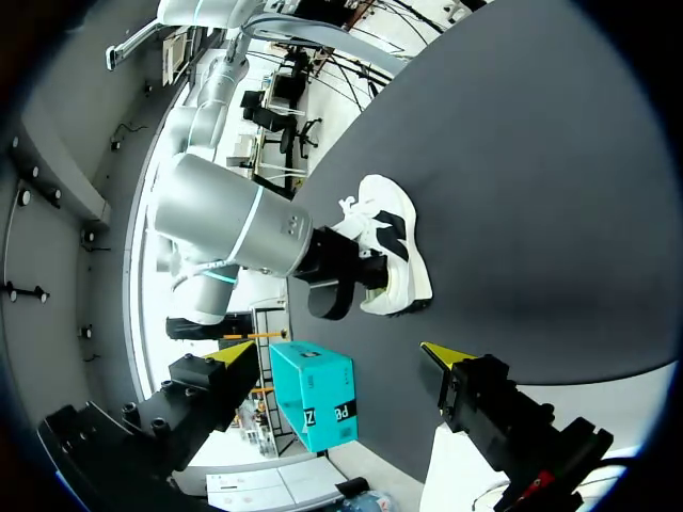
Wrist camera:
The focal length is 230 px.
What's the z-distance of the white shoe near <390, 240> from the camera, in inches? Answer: 14.6 inches.
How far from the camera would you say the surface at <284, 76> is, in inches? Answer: 135.6 inches.
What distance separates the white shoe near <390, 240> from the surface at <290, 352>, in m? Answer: 0.531 metres.
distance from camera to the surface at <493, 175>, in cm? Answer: 25.7 centimetres.
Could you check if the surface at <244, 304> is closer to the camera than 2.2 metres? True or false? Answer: False.
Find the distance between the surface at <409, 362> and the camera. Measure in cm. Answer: 40.4 centimetres.
